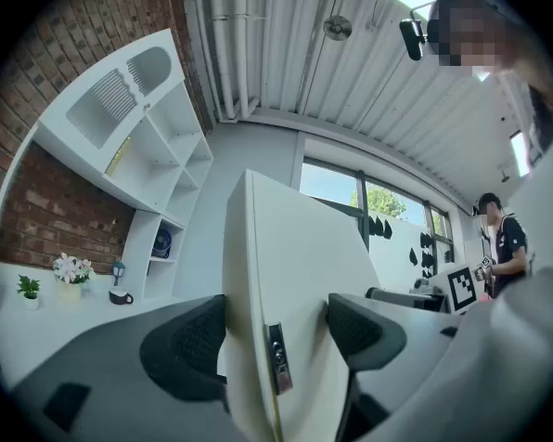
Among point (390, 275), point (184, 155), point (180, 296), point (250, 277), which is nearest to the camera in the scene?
point (250, 277)

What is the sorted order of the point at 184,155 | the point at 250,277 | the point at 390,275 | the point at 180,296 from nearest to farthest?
the point at 250,277
the point at 184,155
the point at 180,296
the point at 390,275

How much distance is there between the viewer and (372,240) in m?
1.53

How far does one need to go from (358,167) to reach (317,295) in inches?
84.89

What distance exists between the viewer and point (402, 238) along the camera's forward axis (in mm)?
1584

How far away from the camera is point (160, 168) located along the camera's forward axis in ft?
2.38

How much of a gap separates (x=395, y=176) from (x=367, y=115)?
0.97 m

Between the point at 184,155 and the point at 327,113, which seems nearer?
the point at 184,155

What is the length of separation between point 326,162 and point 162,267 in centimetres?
213.2

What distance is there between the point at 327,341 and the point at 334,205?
65.98 inches

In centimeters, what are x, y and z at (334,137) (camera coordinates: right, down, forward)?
(71.1, -103.6, 151.8)

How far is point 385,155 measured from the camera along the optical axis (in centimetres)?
148.7

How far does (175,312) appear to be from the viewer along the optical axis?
49 mm

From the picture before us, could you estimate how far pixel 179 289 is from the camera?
3.103ft

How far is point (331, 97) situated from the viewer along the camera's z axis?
1246 millimetres

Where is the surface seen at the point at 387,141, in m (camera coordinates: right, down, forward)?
(1.519, -1.111, 1.478)

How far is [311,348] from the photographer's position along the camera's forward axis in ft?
0.22

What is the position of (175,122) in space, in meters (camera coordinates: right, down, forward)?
(-0.699, -0.689, 0.738)

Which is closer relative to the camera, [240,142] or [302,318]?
[302,318]

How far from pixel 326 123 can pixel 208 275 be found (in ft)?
6.86

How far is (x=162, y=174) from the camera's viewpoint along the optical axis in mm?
717

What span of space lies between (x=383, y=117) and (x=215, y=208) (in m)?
2.18

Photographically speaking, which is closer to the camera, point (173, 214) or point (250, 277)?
point (250, 277)
